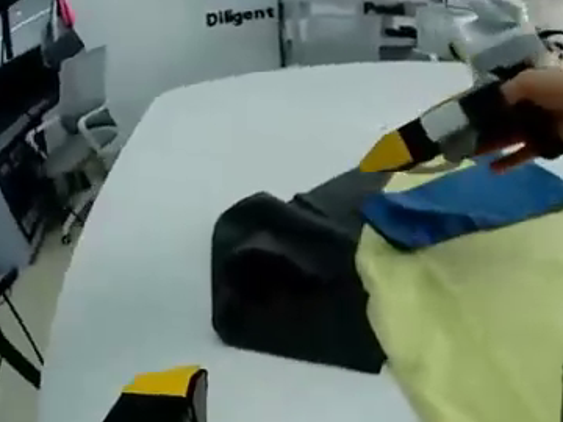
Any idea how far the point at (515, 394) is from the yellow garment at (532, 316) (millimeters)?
78 mm
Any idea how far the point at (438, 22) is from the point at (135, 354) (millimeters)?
2635 mm
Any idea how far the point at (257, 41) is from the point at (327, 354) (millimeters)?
2642 mm
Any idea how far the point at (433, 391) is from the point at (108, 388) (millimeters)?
247 mm
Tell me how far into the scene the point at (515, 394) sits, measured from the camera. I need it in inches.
6.2 in
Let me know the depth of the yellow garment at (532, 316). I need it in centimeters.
20.3 cm
